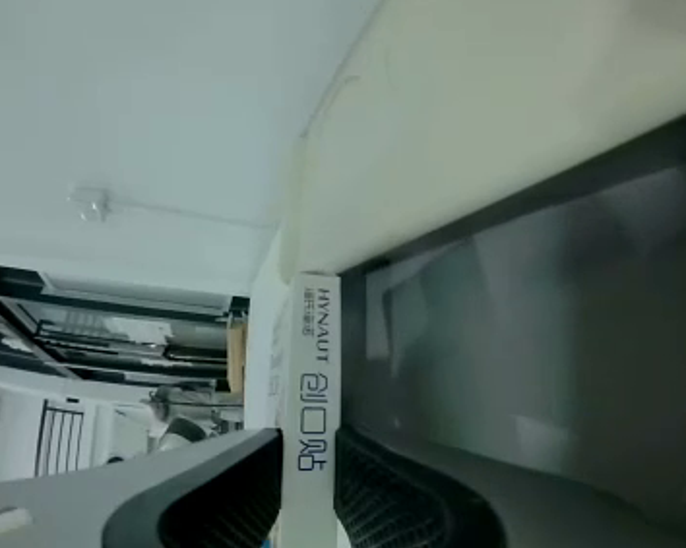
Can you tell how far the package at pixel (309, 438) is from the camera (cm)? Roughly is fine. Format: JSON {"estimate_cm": 10}
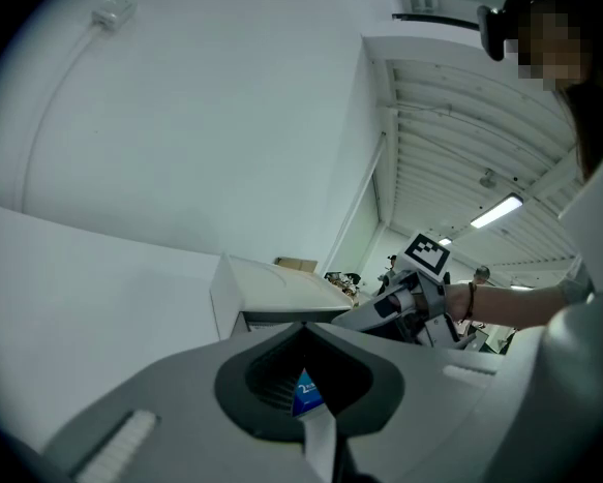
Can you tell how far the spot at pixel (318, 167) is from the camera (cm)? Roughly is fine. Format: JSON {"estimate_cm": 89}
